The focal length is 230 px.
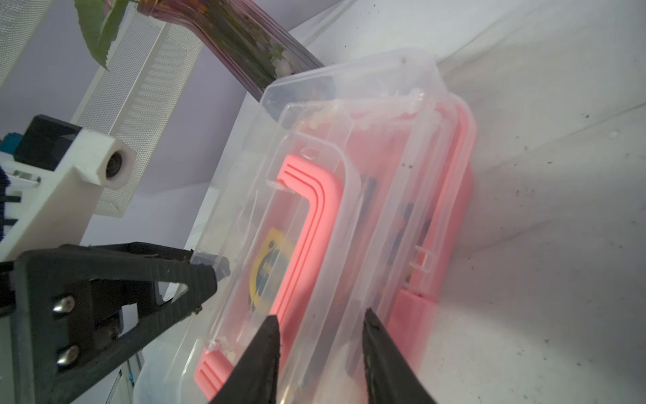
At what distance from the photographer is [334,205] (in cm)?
10.8

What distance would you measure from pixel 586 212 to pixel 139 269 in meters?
0.270

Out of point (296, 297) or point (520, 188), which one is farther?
point (520, 188)

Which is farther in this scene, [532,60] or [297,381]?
[532,60]

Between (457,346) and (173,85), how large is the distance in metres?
0.499

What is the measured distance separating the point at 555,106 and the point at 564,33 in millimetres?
63

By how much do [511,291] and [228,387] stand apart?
177 millimetres

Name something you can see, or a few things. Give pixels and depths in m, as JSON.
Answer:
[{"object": "pink handle", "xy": [314, 223], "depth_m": 0.109}]

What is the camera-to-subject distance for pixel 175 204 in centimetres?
50.3

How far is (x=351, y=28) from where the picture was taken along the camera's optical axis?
1.225ft

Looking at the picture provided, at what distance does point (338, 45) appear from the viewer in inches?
14.97

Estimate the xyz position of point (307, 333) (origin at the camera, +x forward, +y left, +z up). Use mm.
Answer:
(100, 5, -56)

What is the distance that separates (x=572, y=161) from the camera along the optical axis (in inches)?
5.97

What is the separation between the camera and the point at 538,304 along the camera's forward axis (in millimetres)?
141

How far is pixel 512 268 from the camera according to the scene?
6.04 inches

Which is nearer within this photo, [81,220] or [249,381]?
[249,381]

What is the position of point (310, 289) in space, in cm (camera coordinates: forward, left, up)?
(10.4, 0.4, -3.9)

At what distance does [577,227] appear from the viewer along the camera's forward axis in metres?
0.141
